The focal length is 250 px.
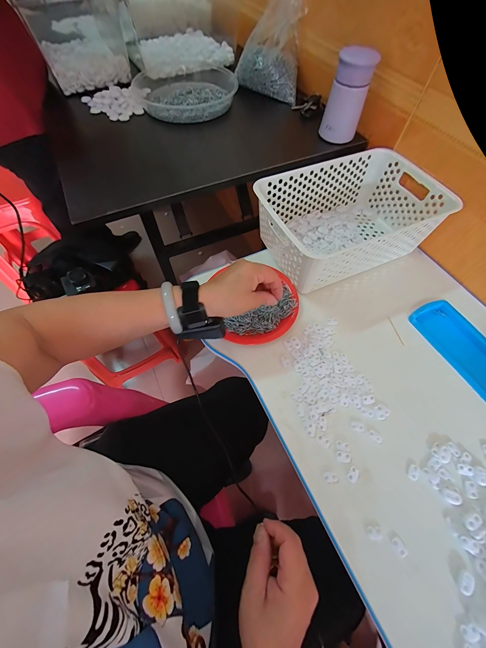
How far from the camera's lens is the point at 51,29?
33.15 inches

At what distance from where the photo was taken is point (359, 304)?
0.453 m

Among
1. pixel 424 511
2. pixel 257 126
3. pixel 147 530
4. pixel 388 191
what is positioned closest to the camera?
pixel 147 530

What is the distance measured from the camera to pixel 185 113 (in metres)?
0.532

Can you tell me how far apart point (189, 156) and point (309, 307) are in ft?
1.488

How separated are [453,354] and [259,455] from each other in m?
0.731

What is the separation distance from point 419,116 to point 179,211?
0.509 metres

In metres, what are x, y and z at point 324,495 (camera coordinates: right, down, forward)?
(0.102, 0.214, 0.313)

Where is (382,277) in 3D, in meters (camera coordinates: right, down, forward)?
(0.266, -0.088, 0.475)

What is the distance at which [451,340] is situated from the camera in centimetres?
43.0

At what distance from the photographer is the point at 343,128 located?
1.616 ft

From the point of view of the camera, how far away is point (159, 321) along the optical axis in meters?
0.323

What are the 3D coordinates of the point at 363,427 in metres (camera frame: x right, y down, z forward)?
(0.170, 0.146, 0.352)

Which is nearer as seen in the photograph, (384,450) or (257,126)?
(384,450)

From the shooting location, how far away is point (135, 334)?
1.071ft

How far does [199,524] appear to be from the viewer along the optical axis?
0.372 meters

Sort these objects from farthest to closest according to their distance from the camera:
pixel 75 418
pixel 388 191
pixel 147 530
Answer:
pixel 388 191, pixel 75 418, pixel 147 530

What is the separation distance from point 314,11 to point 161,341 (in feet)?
3.208

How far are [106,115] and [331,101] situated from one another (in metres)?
0.483

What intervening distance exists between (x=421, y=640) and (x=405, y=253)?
0.543m

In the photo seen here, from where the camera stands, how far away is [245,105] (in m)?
0.575

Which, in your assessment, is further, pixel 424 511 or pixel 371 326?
pixel 371 326
